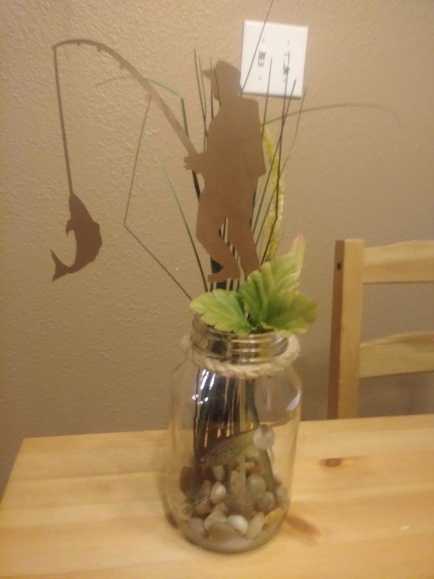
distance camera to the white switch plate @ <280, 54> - 1.25 metres
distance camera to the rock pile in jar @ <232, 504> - 0.78 metres
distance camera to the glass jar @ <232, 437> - 0.77 metres
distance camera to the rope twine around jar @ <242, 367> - 0.74 metres
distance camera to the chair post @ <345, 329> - 1.12 metres
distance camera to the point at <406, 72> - 1.35 metres
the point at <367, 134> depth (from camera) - 1.36 metres
